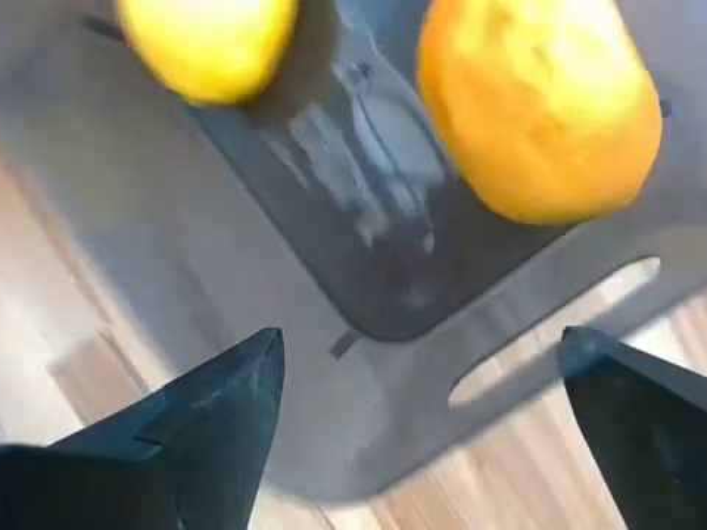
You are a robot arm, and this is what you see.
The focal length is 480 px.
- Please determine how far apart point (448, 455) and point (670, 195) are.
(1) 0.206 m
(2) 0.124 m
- (2) 0.124 m
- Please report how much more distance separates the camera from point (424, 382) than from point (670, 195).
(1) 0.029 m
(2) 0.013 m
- (1) 0.029 m
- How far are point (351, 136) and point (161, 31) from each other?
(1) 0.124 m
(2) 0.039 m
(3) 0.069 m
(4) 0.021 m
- (3) 0.069 m
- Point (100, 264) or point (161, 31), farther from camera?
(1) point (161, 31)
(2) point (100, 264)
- (2) point (100, 264)
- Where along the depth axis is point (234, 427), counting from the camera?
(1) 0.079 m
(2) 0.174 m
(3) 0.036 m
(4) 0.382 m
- (1) 0.079 m
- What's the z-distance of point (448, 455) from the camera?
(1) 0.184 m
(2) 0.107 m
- (1) 0.184 m
